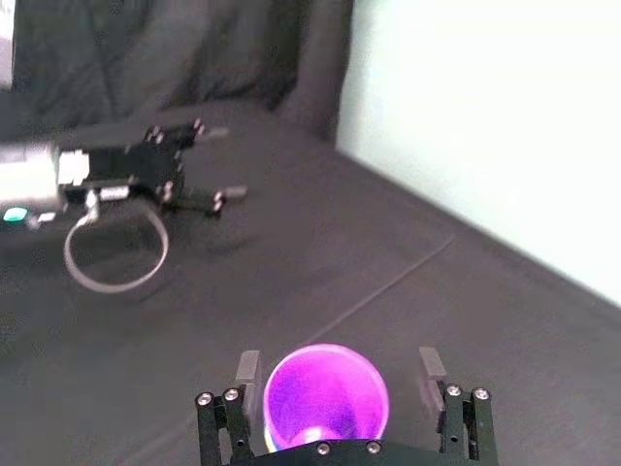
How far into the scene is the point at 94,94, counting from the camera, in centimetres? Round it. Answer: About 68 cm.
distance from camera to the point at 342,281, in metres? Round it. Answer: About 0.42 m.
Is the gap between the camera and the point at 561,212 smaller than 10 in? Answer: No.
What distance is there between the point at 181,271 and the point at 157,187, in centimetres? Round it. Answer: About 12 cm.
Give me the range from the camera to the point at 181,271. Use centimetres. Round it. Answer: About 41 cm.
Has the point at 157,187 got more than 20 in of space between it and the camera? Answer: No.
